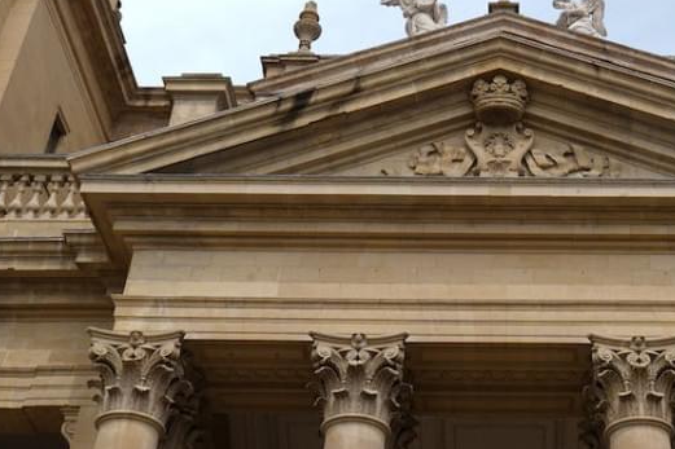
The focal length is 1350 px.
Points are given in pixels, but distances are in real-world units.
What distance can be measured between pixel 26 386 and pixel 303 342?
3680mm

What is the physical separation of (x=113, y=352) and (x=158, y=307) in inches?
32.2

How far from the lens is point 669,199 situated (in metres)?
15.7

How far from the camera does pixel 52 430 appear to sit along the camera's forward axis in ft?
56.2

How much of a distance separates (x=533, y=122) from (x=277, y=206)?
358 centimetres

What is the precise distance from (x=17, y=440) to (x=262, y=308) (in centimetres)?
479

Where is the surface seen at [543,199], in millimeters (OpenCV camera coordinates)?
(2447, -286, 15913)

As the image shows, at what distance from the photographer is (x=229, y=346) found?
1588 cm

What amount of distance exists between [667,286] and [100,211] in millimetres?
6830

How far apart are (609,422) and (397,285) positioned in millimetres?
2969

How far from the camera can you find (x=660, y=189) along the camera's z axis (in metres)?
15.7

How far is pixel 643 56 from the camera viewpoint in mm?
21959

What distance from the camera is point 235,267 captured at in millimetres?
16336

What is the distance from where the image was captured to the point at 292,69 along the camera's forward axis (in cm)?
2346

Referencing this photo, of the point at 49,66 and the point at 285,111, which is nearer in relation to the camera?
the point at 285,111

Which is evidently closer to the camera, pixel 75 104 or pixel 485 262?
pixel 485 262

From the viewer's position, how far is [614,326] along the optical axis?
15348 mm

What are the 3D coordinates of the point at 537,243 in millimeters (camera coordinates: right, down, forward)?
(2386, 238, 16058)

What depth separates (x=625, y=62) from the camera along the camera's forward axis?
22.0m

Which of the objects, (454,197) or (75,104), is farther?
(75,104)

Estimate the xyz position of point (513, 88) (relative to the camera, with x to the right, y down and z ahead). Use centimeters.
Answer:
(229, -176, 1735)
